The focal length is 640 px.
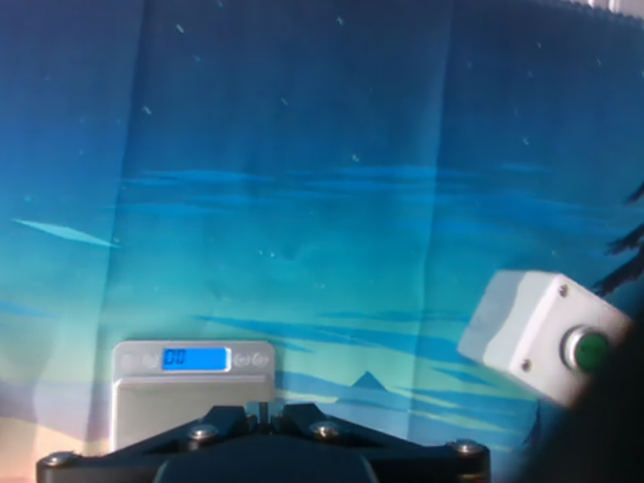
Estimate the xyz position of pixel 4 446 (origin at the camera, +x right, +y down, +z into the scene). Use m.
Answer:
(-0.198, 0.128, 0.389)

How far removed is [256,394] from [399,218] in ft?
0.516

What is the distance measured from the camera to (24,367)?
39.2cm

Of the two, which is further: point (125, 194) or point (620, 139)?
point (620, 139)

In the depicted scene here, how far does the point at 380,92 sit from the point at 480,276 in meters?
0.151

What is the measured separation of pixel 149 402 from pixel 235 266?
0.103 metres

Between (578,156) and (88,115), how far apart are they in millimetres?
354

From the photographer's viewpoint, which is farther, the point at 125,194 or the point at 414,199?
the point at 414,199

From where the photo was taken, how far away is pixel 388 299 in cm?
45.6

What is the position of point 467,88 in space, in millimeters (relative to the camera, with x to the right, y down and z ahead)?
(105, -111, 473)

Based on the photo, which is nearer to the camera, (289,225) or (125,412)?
(125,412)

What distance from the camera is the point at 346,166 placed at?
0.449m

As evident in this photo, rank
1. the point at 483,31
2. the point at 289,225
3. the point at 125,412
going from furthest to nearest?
the point at 483,31, the point at 289,225, the point at 125,412

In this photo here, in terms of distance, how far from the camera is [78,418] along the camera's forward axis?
40.1 cm

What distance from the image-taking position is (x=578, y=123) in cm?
49.5

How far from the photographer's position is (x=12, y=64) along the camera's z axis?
1.288 feet

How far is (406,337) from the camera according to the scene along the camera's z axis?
18.08 inches

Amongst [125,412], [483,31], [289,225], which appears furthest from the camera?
[483,31]

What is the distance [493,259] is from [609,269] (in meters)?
0.095

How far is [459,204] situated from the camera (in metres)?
0.470

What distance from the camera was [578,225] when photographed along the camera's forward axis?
0.494 metres

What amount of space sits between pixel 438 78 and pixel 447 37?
0.102ft

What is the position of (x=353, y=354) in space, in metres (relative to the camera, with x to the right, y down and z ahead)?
(0.022, 0.079, 0.449)
